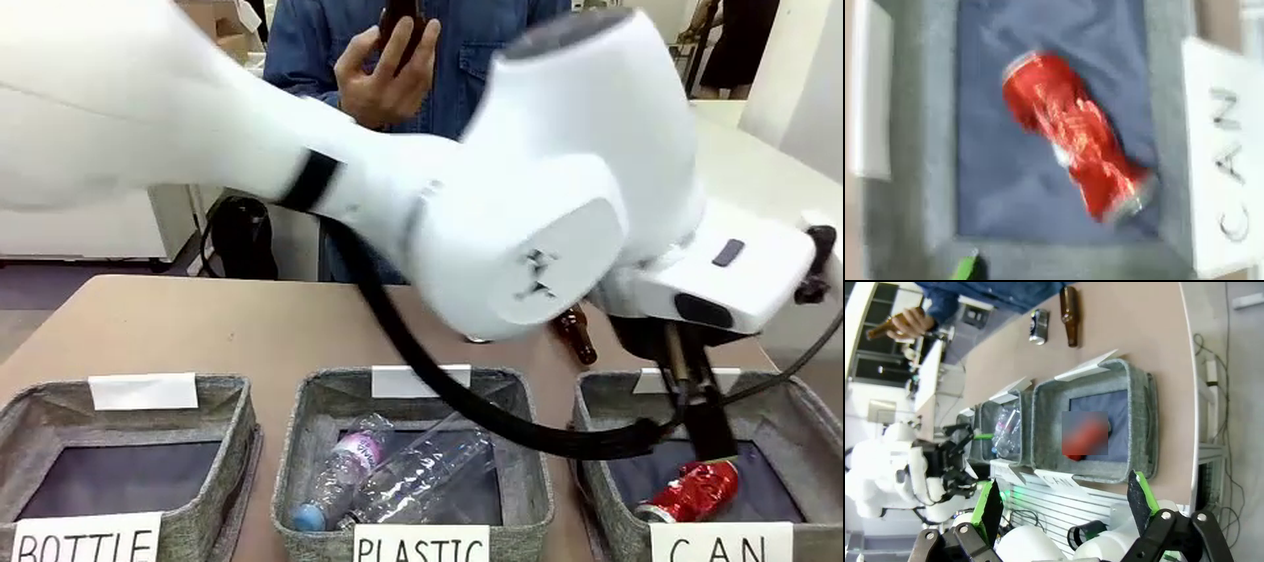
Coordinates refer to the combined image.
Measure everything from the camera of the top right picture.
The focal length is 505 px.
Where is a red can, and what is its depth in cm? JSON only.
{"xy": [1076, 134], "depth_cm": 33.8}
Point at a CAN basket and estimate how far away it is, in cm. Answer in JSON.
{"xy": [911, 89], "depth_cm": 37.9}
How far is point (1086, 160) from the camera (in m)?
0.34
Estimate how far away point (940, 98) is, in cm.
39.7
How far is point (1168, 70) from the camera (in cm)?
35.9
